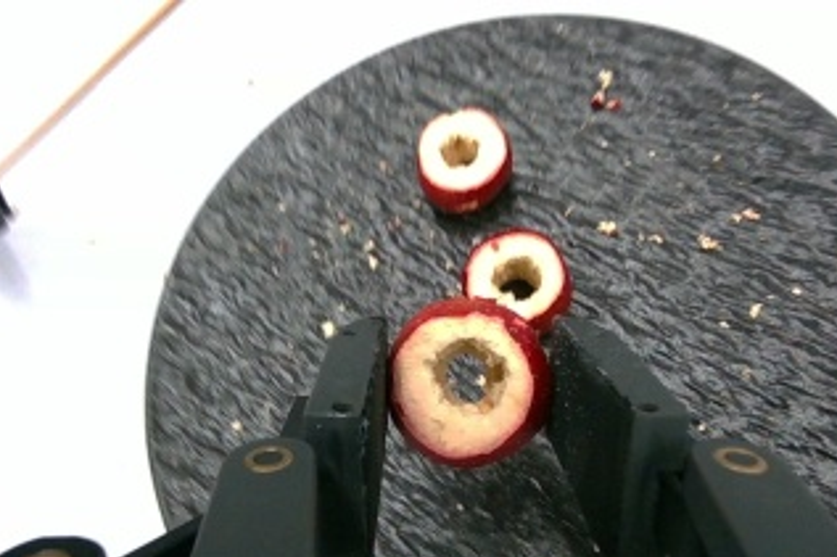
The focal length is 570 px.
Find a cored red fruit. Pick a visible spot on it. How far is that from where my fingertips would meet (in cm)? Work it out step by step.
Where the fingertips would meet: at (466, 360), depth ~ 11.2 cm
Cored red fruit: at (463, 138), depth ~ 17.0 cm
Forward = object depth - fingertip depth = 17.0 - 11.2 = 5.8 cm
Right of the fingertips ~ 0.4 cm
Down from the fingertips ~ -6.2 cm
Straight-line distance = sqrt(forward**2 + right**2 + down**2) = sqrt(5.8**2 + 0.4**2 + (-6.2)**2) = 8.5 cm
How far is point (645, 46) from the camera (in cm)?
17.3
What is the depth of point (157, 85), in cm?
24.9
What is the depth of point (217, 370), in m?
0.17
